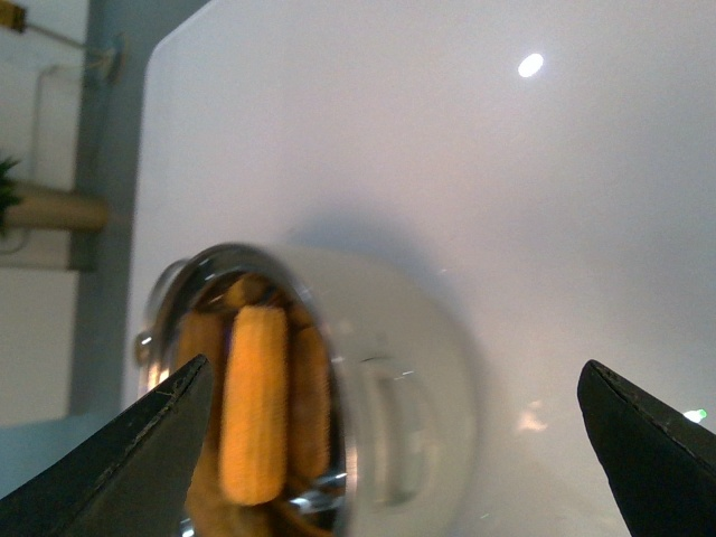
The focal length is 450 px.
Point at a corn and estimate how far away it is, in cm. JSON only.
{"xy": [252, 448], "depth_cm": 32.0}
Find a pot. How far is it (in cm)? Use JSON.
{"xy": [398, 472], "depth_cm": 22.2}
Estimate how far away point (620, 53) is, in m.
0.28
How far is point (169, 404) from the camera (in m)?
0.08
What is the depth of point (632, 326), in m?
0.27
